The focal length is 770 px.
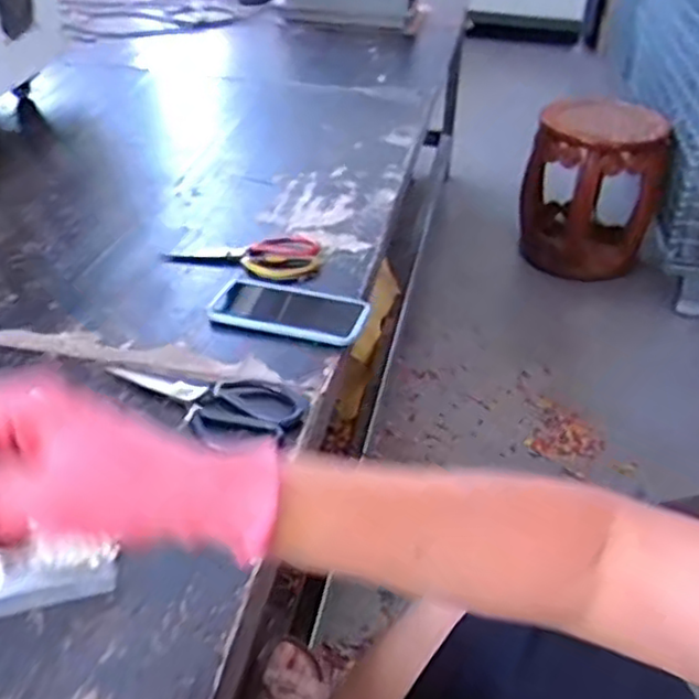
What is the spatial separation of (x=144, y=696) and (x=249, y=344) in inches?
15.73

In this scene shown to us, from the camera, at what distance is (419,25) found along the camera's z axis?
1734 millimetres

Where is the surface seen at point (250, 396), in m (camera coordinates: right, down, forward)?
(-0.093, 0.044, 0.722)

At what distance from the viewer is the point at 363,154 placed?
119.9 centimetres

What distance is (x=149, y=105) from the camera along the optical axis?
4.985 ft

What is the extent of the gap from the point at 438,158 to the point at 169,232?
131.1 centimetres

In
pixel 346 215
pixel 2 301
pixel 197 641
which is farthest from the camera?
pixel 346 215

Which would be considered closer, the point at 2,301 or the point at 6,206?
the point at 2,301

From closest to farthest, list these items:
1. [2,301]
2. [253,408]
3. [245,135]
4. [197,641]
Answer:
[197,641], [253,408], [2,301], [245,135]

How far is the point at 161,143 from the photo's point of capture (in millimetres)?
1427

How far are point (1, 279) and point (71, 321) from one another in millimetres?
127

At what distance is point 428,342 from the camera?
1710mm

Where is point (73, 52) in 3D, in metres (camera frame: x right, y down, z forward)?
(-0.544, -0.586, 1.527)

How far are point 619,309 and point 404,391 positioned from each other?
0.635m

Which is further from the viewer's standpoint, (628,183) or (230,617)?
(628,183)

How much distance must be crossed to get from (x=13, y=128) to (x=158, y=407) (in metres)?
0.877

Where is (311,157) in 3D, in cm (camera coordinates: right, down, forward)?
(-6.8, -34.7, 139.0)

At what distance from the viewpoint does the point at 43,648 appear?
0.521 meters

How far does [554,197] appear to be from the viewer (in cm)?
199.5

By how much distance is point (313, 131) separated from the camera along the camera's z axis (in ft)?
4.550

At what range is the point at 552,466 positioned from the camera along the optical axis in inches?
53.94

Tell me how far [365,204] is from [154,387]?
1.508ft

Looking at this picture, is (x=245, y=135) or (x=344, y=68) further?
(x=344, y=68)
